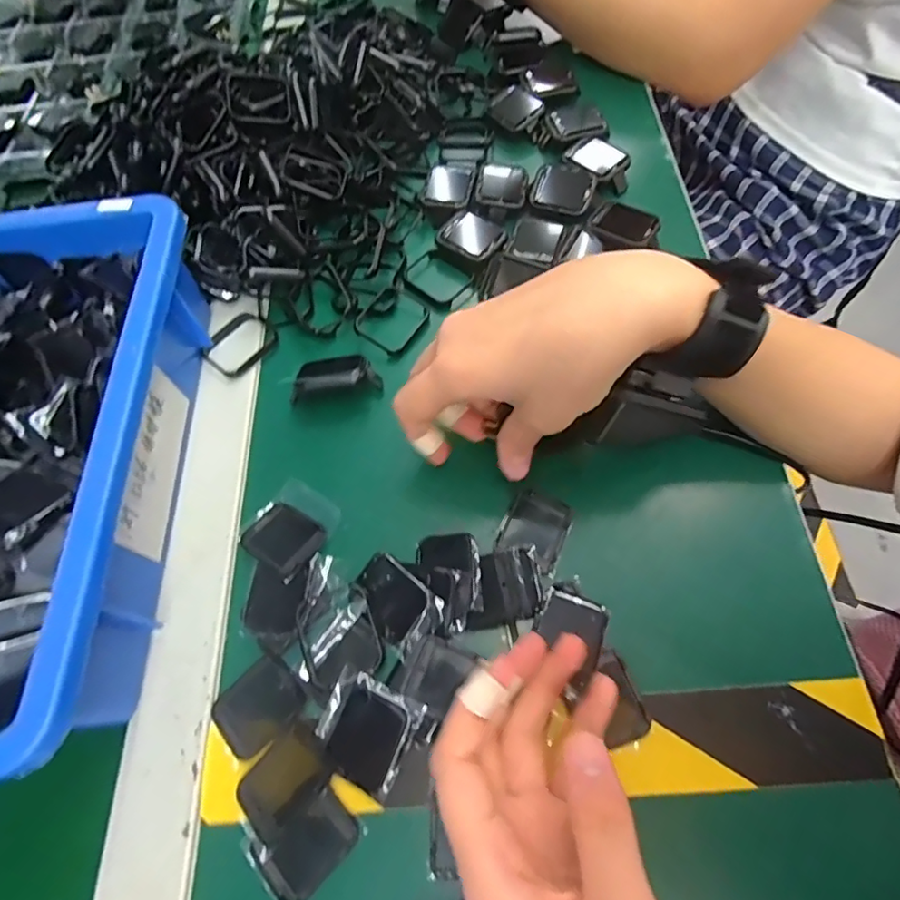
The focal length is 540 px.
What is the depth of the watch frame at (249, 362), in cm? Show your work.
Endpoints: (214, 369), (268, 320)
Actual size ≈ 4.7 cm
Apparent size = √((268 − 214)² + (369 − 320)²) = 73 px
Depth = focal length × actual size / apparent size = 540 × 4.7 / 73 = 34.8 cm
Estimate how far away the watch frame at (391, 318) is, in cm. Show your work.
Endpoints: (409, 295), (372, 344)
Actual size ≈ 4.0 cm
Apparent size = √((409 − 372)² + (344 − 295)²) = 61 px
Depth = focal length × actual size / apparent size = 540 × 4.0 / 61 = 35.4 cm
